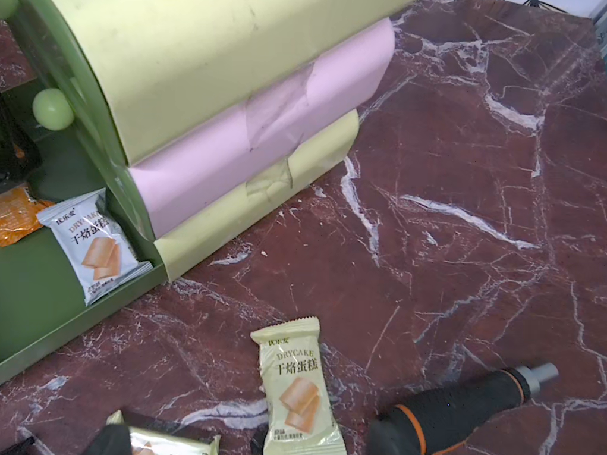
1. If the white packet near (88, 233) were moved slightly leftward in the frame, would it get farther from the cream packet near (302, 439) in the image?
yes
2. Suppose someone exchanges the positions of the white packet near (88, 233) and the cream packet near (302, 439); where would the white packet near (88, 233) sit relative to the cream packet near (302, 439) in the photo, right or left?
right
